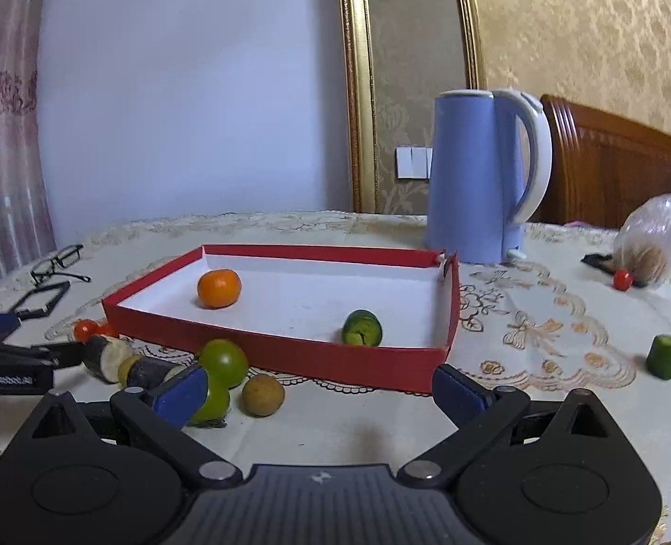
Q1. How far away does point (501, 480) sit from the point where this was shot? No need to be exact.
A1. 5 cm

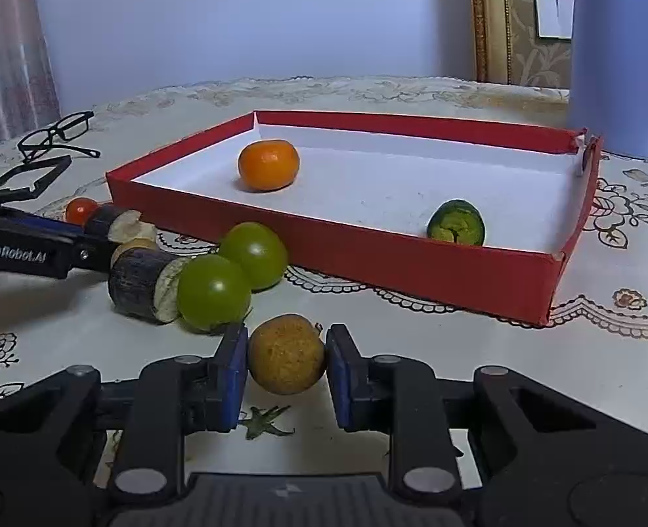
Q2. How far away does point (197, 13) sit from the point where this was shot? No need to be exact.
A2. 107 cm

